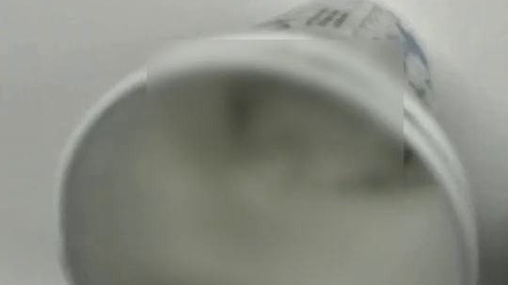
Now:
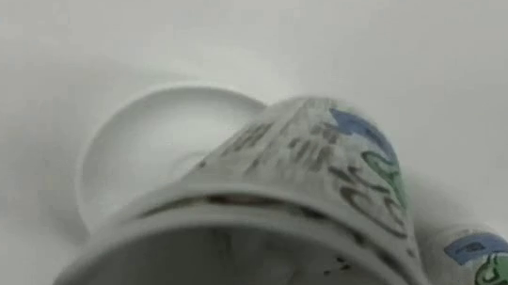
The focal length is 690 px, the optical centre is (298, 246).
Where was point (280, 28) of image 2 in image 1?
out of view
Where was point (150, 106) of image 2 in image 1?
out of view
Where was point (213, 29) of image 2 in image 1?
out of view
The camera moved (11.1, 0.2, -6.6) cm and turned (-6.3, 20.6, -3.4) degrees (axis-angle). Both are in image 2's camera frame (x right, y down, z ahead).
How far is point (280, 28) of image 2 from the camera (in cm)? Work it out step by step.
Match in image 1: out of view, so can't triangulate
Depth ≈ 30.4 cm
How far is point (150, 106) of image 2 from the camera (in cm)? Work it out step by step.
Match in image 1: out of view, so can't triangulate
Depth ≈ 30.8 cm
